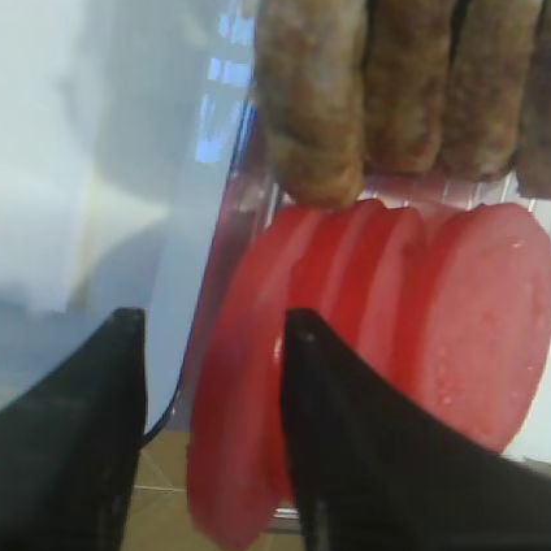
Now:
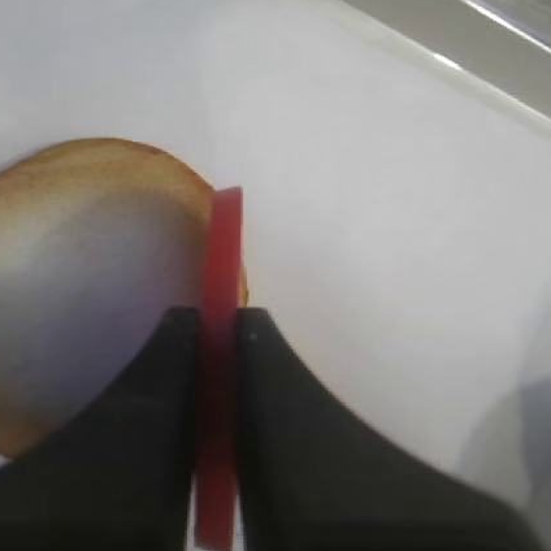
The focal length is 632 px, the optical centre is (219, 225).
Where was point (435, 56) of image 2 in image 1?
out of view
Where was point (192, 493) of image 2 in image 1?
on the gripper
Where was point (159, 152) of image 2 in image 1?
out of view
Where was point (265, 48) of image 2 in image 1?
out of view
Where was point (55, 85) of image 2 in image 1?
out of view
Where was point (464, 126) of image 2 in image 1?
out of view
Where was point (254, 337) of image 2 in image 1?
on the gripper
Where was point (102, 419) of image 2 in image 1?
on the gripper
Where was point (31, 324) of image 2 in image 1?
out of view
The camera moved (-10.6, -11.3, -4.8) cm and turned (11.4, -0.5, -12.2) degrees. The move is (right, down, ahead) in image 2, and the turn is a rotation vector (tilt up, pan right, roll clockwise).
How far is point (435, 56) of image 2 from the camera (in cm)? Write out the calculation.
In image 1: out of view, so can't triangulate
Depth ≈ 21.5 cm
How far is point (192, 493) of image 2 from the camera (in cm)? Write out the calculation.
In image 1: it moves with the camera, so can't triangulate
Depth ≈ 11.1 cm
